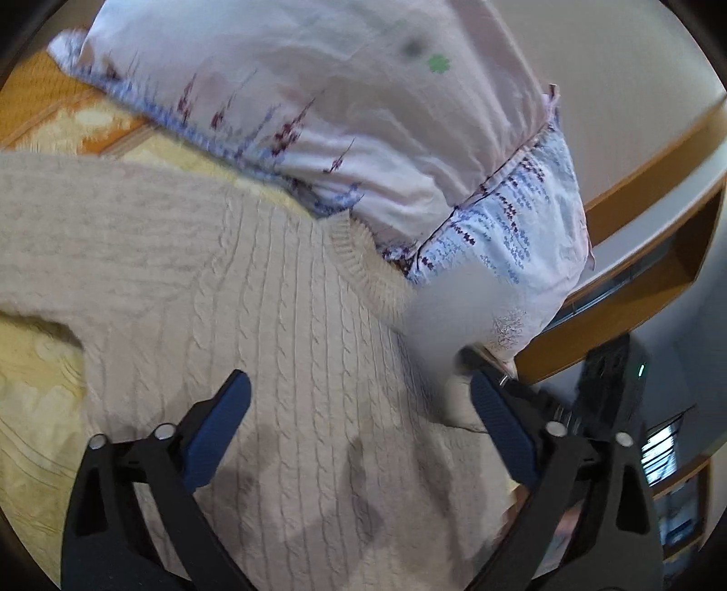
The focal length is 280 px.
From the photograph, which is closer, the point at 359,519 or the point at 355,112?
the point at 359,519

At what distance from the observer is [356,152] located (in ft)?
0.806

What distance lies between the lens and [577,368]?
1452 mm

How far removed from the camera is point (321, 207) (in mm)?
283

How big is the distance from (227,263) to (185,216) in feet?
0.153

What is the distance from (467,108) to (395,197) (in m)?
0.129

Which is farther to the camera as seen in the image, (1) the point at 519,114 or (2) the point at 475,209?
(2) the point at 475,209

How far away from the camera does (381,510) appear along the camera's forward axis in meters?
0.157

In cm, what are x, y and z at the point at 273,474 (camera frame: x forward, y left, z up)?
(12.3, 4.7, -9.5)

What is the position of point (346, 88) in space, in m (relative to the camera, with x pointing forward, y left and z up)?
(0.188, 0.013, 0.176)

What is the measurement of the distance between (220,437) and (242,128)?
0.234m

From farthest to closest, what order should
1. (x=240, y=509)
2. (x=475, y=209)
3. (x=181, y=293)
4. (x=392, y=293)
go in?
(x=475, y=209), (x=392, y=293), (x=181, y=293), (x=240, y=509)

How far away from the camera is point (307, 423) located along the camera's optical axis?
0.158 metres

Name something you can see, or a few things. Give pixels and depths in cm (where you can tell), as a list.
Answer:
- ribbed collar (359,259): 28.6 cm
- flowered pillows (346,114): 21.2 cm
- yellow bedspread (32,391)
- sweater (291,318): 19.1 cm

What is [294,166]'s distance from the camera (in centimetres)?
23.7

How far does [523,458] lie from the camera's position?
2.49 inches

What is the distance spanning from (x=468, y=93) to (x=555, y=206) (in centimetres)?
27.5

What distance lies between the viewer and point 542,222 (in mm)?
375
